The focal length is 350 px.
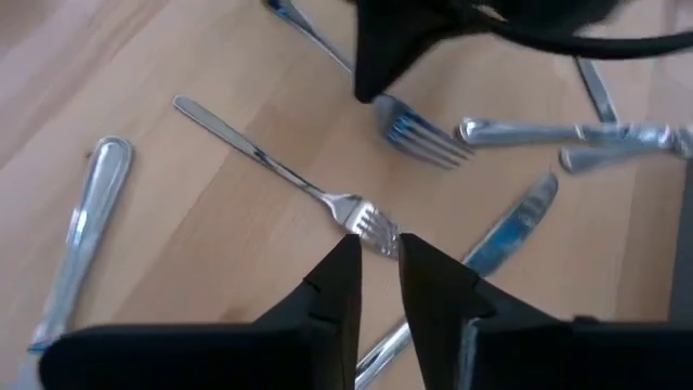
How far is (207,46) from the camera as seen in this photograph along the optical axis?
0.773 ft

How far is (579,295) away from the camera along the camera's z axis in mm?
243

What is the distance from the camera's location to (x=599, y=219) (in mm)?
268

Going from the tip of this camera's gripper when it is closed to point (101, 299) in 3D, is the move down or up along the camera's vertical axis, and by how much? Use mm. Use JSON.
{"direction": "down", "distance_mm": 35}

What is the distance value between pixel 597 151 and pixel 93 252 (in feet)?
1.177

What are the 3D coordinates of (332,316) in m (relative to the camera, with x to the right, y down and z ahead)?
(-0.002, 0.021, 0.060)

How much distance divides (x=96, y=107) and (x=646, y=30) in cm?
49.0

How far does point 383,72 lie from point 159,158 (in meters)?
0.141

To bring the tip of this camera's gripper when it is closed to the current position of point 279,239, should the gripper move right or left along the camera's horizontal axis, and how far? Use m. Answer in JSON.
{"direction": "left", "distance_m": 0.049}

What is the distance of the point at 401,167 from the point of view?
24.1 centimetres

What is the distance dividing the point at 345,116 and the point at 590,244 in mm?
203

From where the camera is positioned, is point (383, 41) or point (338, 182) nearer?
point (383, 41)

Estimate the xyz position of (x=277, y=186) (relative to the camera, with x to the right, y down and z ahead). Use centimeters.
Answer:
(-4.2, -0.4, 21.7)

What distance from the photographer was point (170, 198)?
0.657 ft

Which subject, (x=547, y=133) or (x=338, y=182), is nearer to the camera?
(x=338, y=182)

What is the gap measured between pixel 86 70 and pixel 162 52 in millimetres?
45

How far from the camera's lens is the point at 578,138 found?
285mm

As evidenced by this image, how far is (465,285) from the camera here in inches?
2.81

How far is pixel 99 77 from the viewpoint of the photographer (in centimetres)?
21.2

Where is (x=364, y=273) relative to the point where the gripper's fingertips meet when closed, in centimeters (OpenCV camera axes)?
(0.1, 3.0, 10.4)

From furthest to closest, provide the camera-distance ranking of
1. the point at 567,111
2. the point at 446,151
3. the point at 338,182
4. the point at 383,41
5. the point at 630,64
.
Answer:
the point at 630,64 > the point at 567,111 > the point at 446,151 > the point at 338,182 > the point at 383,41

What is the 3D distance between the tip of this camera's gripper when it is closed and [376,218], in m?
0.115

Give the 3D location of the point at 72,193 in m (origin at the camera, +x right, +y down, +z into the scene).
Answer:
(-0.149, 0.000, 0.189)

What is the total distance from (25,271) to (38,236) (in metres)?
0.018

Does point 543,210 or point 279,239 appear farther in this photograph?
point 543,210

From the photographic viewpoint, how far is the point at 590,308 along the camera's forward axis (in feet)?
0.794

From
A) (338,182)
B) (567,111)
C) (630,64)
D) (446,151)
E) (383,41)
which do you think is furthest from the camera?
(630,64)
